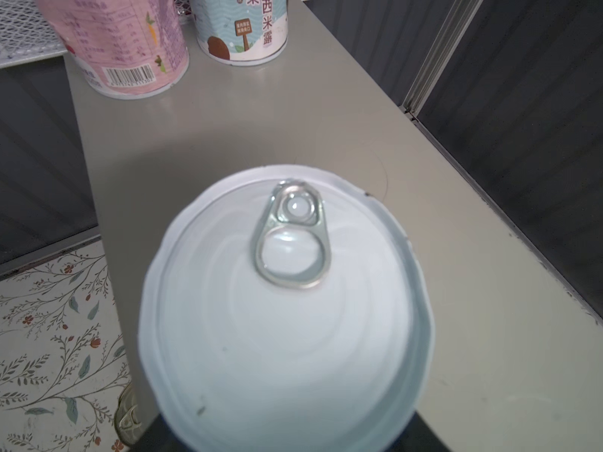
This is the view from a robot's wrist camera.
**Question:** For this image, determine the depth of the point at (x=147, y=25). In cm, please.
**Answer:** 14.5 cm.

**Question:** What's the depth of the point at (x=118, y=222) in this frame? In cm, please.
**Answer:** The camera is 13.3 cm from the point at (x=118, y=222).

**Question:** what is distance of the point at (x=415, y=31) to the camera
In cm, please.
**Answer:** Its depth is about 55.5 cm.

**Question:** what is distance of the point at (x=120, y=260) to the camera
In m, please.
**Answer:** 0.125 m or so.

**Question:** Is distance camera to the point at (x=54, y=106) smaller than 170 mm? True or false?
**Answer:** false

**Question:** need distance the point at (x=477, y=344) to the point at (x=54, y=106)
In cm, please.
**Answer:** Approximately 49.9 cm.

